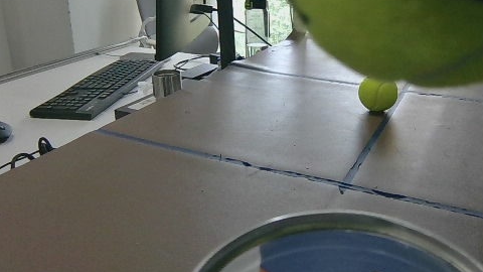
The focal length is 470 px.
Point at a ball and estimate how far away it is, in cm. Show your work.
Pixel: (377, 95)
Opposite edges: (358, 92), (396, 99)
Apparent size = √((396 − 358)² + (99 − 92)²) = 39 px
Actual size ≈ 6.5 cm
Distance from the camera = focal length × actual size / apparent size = 470 × 6.5 / 39 = 78.3 cm
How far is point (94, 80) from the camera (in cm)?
123.2
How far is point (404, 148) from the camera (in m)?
0.679
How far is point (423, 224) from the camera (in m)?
0.501
